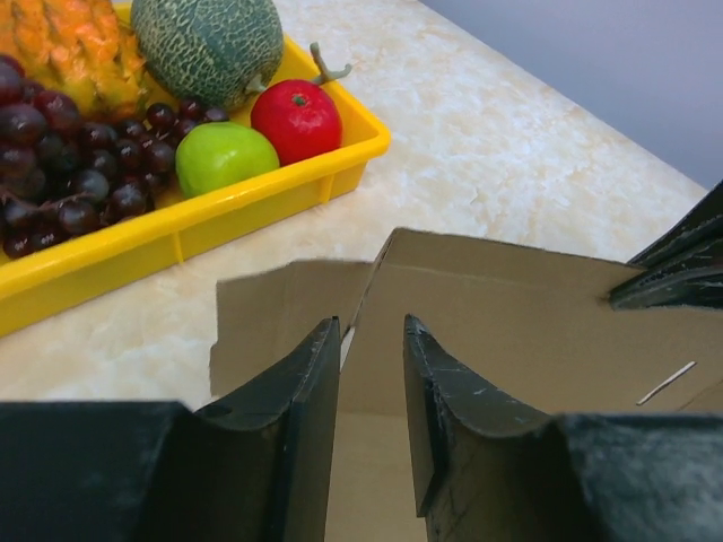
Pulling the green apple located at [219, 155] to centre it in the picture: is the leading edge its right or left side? Right
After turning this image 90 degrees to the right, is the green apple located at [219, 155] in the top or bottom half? Top
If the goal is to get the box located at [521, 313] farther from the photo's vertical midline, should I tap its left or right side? Left
